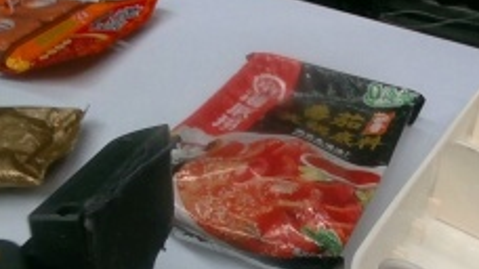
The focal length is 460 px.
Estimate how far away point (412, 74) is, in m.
0.437
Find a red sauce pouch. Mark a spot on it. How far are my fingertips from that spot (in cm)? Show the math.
Where the fingertips would meet: at (329, 160), depth ~ 11.2 cm
Red sauce pouch: at (286, 141), depth ~ 29.9 cm
Forward = object depth - fingertip depth = 29.9 - 11.2 = 18.7 cm
Right of the fingertips ~ -1.3 cm
Down from the fingertips ~ -0.1 cm
Total distance = sqrt(forward**2 + right**2 + down**2) = sqrt(18.7**2 + (-1.3)**2 + (-0.1)**2) = 18.7 cm
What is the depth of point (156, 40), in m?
0.480
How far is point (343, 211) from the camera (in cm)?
25.4
